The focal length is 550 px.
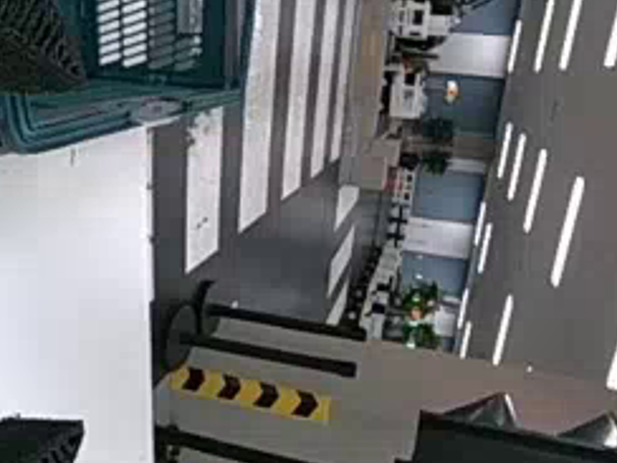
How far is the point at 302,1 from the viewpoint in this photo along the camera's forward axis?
395.8 centimetres

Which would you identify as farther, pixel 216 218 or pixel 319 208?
pixel 319 208

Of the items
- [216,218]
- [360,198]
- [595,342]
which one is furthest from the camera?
[360,198]

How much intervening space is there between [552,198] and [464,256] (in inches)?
277.44

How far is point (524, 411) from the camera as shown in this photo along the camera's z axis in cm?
265.4

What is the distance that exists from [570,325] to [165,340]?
14.536 feet

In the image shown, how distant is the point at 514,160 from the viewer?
1072.2 cm

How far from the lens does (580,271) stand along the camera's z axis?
5.521 metres

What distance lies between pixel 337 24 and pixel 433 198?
30.581 ft

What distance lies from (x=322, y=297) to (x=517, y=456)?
5.366 meters

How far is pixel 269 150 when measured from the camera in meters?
3.738

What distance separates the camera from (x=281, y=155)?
4093mm

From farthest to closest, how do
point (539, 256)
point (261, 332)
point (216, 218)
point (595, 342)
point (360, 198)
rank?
point (360, 198) → point (539, 256) → point (595, 342) → point (261, 332) → point (216, 218)

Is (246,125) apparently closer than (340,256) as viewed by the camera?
Yes

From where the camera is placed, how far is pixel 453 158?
544.65 inches

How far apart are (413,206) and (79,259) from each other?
1402.0 centimetres

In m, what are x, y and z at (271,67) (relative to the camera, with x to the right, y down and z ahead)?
(-0.237, -1.046, 3.537)

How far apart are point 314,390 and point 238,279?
1124mm

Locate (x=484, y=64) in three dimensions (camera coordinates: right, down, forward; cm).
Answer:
(421.0, -400.4, 1346.6)

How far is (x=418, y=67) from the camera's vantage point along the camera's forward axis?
370.12 inches

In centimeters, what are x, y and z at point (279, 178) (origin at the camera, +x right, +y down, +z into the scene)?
(-21.8, -38.9, 408.1)

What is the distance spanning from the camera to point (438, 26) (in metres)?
9.295

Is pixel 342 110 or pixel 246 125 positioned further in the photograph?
pixel 342 110
